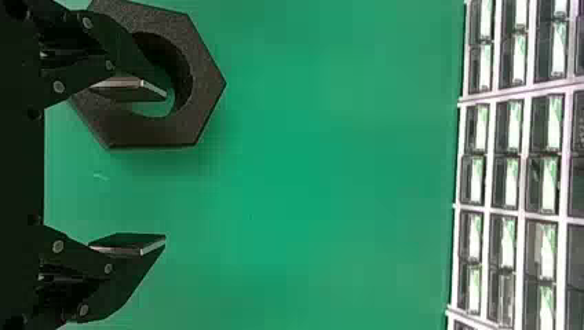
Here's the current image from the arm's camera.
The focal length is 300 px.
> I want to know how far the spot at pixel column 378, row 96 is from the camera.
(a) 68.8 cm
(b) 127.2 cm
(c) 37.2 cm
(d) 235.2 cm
c
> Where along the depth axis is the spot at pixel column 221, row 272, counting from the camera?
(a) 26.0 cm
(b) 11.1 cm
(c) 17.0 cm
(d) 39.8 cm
a
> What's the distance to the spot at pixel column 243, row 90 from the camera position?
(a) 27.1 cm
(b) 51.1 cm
a
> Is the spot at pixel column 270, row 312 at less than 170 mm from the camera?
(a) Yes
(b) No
b
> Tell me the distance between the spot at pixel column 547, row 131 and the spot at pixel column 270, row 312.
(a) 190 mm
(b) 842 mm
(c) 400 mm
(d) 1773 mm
c
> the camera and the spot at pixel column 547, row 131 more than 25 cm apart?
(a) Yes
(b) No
a
